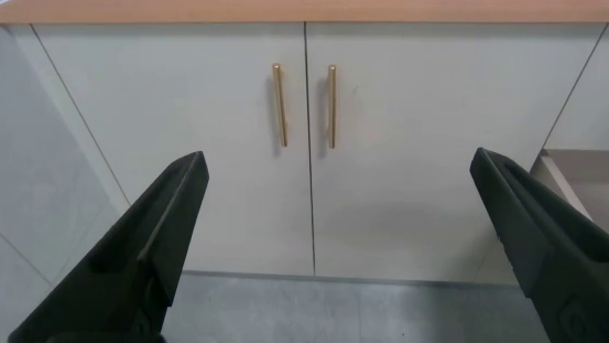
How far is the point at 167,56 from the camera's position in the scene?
555 mm

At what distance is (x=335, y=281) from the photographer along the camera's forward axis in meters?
1.042

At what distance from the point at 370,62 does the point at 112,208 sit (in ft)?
2.090

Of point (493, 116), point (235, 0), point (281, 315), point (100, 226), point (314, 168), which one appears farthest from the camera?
point (281, 315)

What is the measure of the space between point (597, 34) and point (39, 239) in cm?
91.6

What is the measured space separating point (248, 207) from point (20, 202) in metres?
0.388

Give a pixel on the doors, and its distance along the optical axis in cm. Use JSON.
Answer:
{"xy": [302, 140], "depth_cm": 64.6}

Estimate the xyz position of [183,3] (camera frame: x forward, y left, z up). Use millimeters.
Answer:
(511, 170, 235)

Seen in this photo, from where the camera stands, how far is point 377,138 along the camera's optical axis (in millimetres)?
629

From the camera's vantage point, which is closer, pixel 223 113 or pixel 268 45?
pixel 268 45

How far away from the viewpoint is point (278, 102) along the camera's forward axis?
0.551m

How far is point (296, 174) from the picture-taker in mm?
705

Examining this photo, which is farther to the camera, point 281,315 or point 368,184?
point 281,315

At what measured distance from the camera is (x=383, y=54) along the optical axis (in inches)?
20.63

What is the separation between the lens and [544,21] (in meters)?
0.465

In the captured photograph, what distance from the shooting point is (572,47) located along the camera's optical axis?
49.5 cm

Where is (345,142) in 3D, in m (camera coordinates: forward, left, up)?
(0.642, -0.072, 0.051)

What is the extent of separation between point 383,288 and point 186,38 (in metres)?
0.821
